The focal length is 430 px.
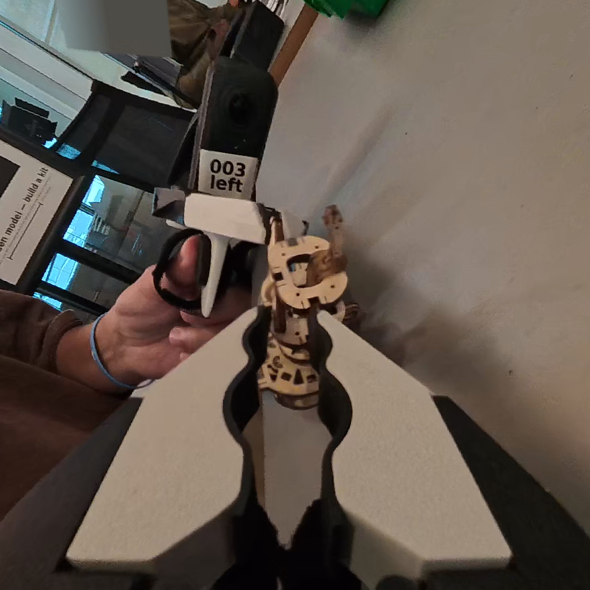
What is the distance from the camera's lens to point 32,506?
67 mm

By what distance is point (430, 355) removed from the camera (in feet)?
0.541

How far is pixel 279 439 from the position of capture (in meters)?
0.231

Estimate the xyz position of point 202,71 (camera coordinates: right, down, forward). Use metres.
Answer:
(-0.350, -0.816, 1.784)

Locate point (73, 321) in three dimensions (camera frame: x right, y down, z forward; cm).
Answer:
(-19.9, 2.8, 38.7)

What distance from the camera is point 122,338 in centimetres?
30.6

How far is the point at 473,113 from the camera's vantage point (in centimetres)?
21.9

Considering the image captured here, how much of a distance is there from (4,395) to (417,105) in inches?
13.93

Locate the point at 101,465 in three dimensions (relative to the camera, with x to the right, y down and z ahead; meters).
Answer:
(-0.035, 0.032, 0.075)

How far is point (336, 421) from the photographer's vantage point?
0.331 ft

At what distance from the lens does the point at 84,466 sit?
0.074m

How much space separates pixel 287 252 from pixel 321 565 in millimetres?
122

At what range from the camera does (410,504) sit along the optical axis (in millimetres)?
67

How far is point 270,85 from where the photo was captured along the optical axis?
293 millimetres
